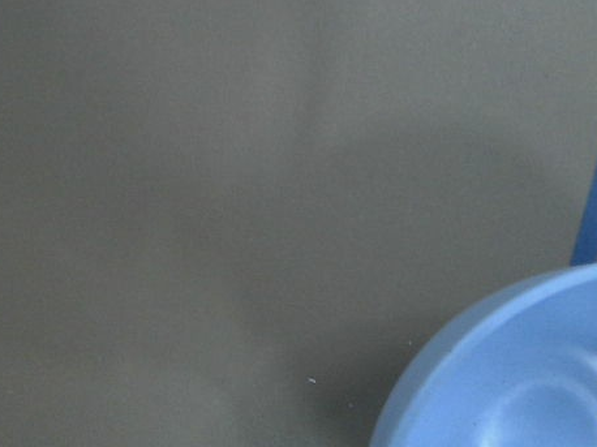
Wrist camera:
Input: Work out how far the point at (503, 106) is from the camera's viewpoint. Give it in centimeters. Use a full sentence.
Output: The depth at the point at (503, 106) is 20.1 centimetres.
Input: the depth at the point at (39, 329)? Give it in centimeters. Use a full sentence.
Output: The depth of the point at (39, 329) is 18.8 centimetres.
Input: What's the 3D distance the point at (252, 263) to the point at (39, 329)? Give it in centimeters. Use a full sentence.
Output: Going straight from the point at (252, 263) to the point at (39, 329) covers 6.7 centimetres.
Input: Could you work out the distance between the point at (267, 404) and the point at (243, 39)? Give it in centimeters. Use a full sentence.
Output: The distance separating the point at (267, 404) and the point at (243, 39) is roughly 11.7 centimetres.
